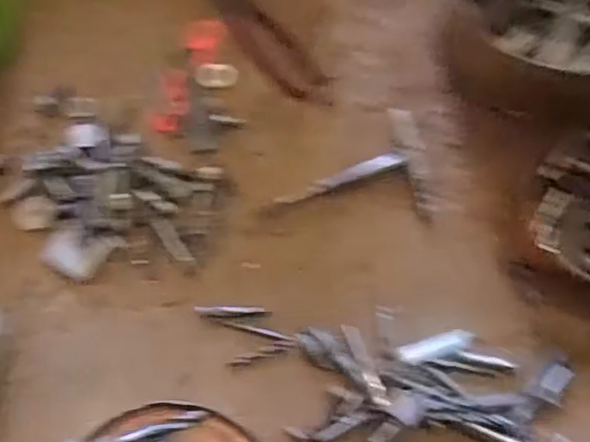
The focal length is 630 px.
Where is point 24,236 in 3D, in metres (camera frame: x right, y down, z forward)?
(-0.254, 0.016, 0.564)

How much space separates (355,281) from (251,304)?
0.309 feet

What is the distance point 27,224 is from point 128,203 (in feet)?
0.320

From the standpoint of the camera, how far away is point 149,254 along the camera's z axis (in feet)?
1.852

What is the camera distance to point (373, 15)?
613mm

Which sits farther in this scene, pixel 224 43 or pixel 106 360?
pixel 224 43

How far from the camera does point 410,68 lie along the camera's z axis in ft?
1.968

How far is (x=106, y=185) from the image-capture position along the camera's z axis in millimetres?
566

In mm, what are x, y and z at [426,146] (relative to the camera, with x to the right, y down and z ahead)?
(109, -60, 567)

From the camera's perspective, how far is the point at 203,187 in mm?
571

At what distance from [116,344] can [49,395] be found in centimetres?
7.4

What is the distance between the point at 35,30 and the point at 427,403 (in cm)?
49.4

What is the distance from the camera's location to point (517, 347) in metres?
0.539

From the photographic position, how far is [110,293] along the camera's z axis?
1.813 ft

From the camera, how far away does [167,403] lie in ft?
1.700

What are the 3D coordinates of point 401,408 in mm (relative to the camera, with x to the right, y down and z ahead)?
(85, 155, 505)

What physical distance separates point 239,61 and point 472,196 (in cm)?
24.3

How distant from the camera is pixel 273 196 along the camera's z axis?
22.47 inches

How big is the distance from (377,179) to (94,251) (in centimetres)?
26.2
